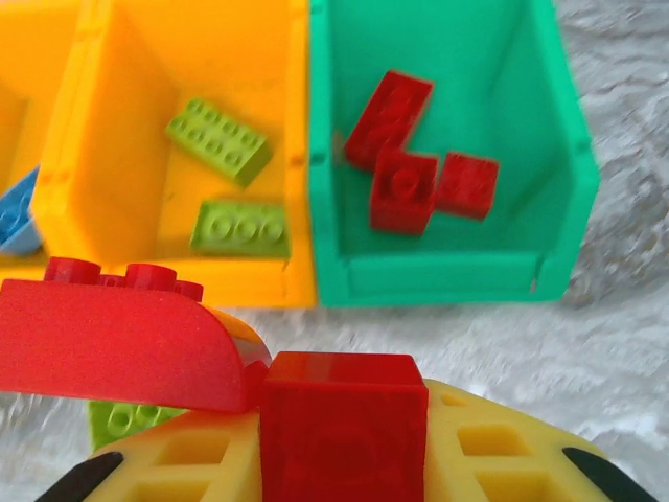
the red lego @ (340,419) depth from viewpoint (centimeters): 6.4
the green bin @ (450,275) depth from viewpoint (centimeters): 19.7
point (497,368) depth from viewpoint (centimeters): 22.0
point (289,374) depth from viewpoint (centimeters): 6.7
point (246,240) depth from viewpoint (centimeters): 24.2
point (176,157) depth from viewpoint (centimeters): 27.9
